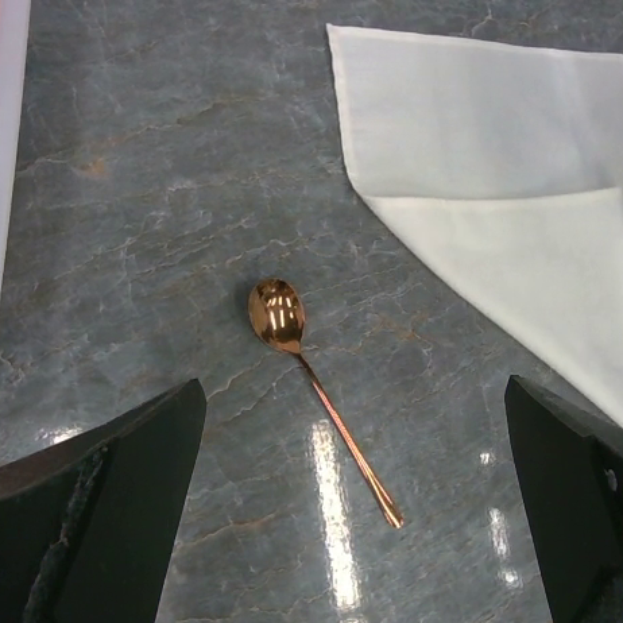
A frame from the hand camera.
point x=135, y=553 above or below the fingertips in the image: Below.
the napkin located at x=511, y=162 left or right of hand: Right.
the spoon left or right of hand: Left.
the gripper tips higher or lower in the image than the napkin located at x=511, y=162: Lower.
